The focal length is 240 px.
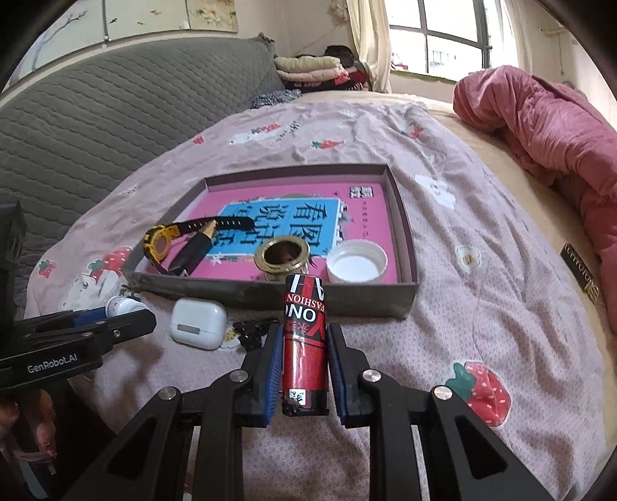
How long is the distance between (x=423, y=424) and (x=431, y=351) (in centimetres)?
9.3

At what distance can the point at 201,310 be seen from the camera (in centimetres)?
19.1

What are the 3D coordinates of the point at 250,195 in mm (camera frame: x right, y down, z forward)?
(-85, -112, 342)

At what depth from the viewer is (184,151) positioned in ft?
1.978

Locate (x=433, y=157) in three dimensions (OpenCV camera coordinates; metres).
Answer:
(0.260, -0.230, 0.394)

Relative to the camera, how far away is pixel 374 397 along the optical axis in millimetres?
69

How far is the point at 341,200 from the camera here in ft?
0.972

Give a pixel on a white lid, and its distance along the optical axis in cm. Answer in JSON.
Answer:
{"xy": [357, 266], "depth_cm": 19.9}

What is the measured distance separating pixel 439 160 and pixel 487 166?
0.509 feet

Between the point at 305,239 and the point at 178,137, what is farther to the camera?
the point at 178,137

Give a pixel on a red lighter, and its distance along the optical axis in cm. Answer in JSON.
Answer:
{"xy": [305, 339], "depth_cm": 11.5}

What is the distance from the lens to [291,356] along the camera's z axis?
4.29 inches

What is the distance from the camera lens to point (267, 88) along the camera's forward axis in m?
1.267

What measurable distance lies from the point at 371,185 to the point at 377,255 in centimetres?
16.2

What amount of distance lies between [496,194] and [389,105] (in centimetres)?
74.4

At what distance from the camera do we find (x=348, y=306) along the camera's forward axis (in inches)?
6.78

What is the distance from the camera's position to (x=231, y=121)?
0.742 meters

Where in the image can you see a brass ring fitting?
(282, 254)

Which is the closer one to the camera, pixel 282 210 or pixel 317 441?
pixel 317 441

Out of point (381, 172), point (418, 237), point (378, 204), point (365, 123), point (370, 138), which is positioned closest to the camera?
point (418, 237)

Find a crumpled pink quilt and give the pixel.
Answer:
(548, 127)
